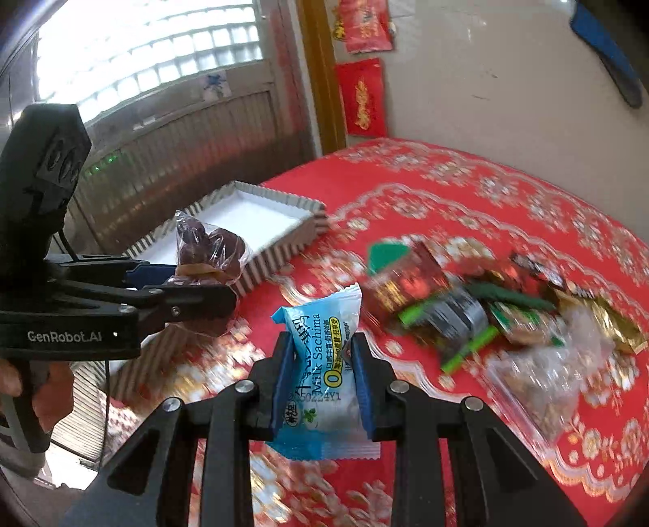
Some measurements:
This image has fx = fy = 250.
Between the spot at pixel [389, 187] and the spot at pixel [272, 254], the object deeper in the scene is the spot at pixel [389, 187].
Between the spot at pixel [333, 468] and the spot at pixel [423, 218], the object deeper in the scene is the spot at pixel [423, 218].
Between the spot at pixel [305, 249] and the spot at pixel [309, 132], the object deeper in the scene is the spot at pixel [309, 132].
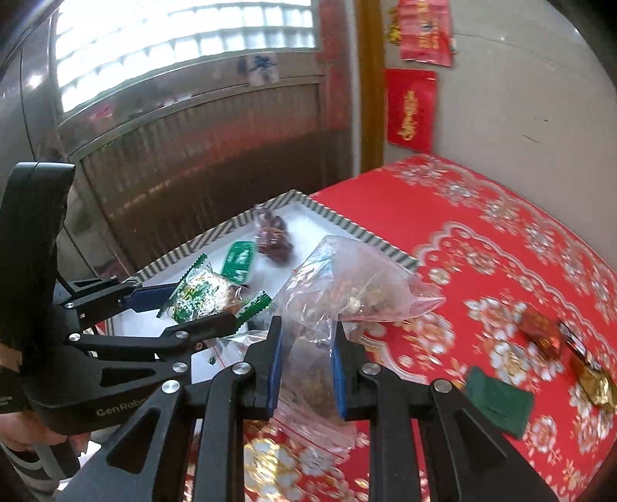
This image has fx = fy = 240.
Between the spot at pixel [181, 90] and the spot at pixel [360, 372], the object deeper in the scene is the spot at pixel [181, 90].
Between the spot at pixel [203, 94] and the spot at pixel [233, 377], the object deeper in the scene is the spot at pixel [203, 94].
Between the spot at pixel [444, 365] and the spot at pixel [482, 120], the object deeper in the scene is the spot at pixel [482, 120].
